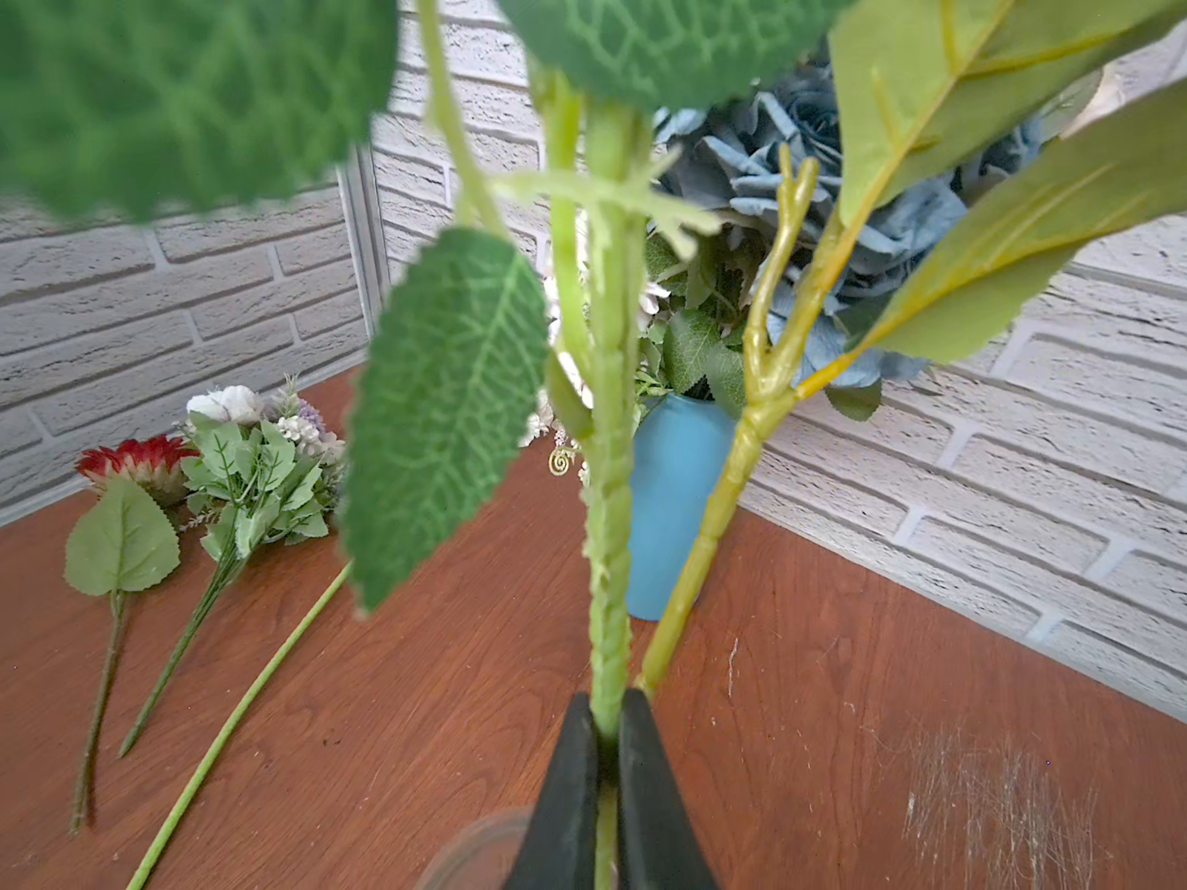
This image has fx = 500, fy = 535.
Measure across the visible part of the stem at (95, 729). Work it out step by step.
True span ≈ 16.4 cm
Opposite edges: (79, 831), (119, 591)
Apparent span = sqrt((119 - 79)^2 + (831 - 591)^2) = 243 px
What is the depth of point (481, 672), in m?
0.399
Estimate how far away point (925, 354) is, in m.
0.137
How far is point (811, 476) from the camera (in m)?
0.547
